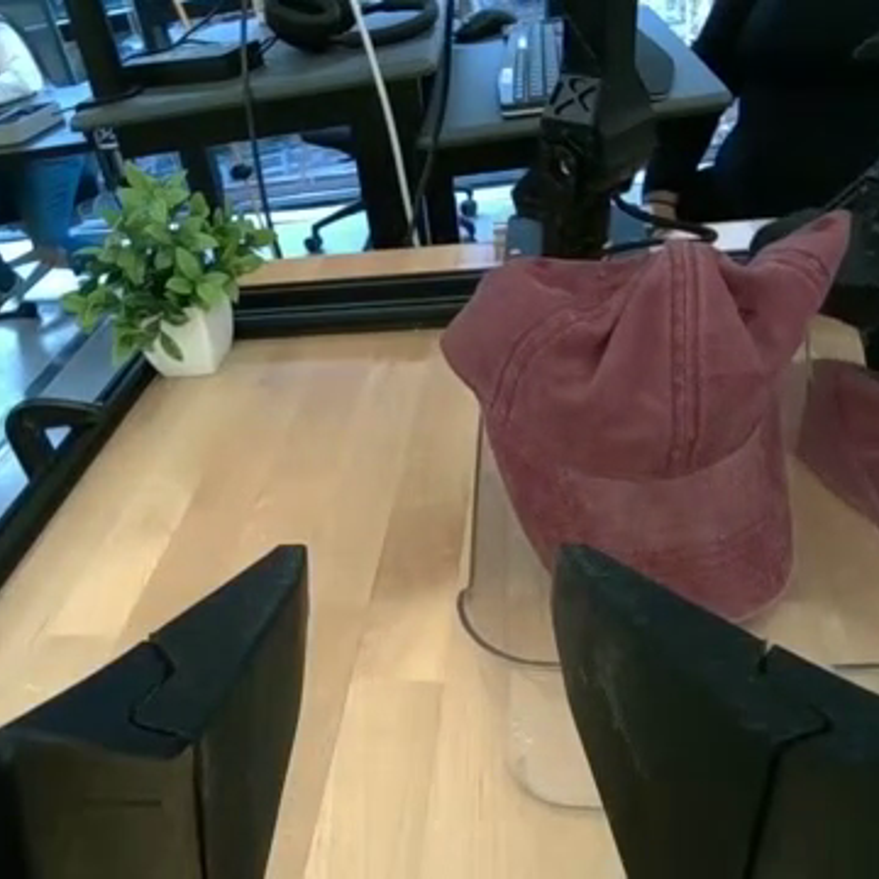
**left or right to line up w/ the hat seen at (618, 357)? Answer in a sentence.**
With the gripper as reference, the hat seen at (618, 357) sits to the right.

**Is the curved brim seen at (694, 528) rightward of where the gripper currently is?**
yes

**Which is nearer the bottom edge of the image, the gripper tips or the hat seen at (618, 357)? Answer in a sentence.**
The gripper tips are closer to the bottom edge than the hat seen at (618, 357).

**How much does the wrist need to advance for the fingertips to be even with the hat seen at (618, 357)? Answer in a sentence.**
In the gripper's forward direction, the gap from the tips to the hat seen at (618, 357) measures 20.4 cm.

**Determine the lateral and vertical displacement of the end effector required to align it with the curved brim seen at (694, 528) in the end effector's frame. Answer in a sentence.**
The sideways and vertical offset from the gripper's axis to the curved brim seen at (694, 528) is 13.2 cm to the right and 9.3 cm down.

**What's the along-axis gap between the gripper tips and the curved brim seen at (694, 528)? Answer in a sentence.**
Along the tool axis, the curved brim seen at (694, 528) sits beyond the tool tip by 21.1 cm.

